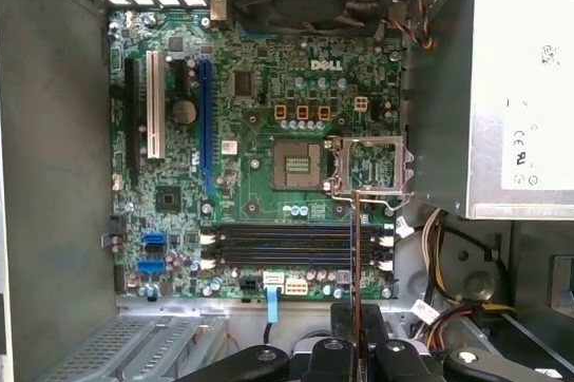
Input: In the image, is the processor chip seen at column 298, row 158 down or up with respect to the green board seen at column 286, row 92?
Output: down
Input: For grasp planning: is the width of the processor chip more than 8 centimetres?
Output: no
